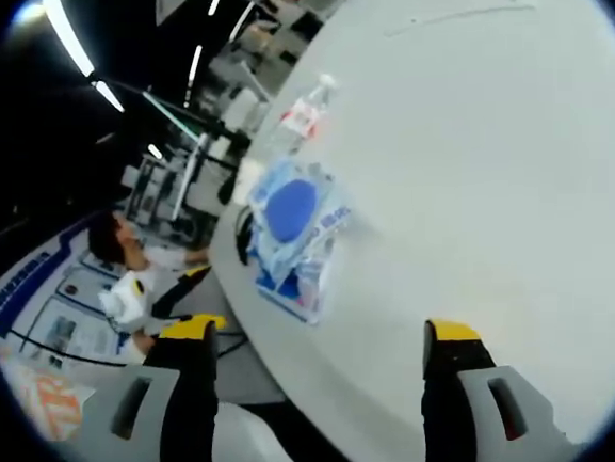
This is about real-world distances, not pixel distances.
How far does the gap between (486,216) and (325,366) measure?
190mm

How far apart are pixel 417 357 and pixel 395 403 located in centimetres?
4.3

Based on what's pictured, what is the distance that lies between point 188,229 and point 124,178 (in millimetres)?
1710

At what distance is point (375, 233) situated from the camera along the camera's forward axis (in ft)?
0.649

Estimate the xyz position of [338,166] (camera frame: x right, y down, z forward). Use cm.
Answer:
(3.8, -7.9, 27.0)

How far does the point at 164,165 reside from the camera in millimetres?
3463

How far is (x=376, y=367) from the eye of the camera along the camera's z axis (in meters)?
0.151

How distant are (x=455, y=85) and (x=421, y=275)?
7.61 inches

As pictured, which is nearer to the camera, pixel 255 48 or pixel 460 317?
pixel 460 317

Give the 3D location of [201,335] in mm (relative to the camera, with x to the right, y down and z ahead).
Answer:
(-49, 49, 88)

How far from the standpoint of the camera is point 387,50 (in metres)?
0.262

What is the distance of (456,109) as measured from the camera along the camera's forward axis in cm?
15.5

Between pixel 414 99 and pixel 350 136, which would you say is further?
pixel 350 136

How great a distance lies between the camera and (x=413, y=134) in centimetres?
19.2

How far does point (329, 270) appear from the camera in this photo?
22.6 centimetres

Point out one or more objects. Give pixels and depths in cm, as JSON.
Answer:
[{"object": "bag", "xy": [293, 214], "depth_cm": 25.5}]

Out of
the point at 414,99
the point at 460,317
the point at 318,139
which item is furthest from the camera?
the point at 318,139

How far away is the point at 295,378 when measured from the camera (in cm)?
21.3
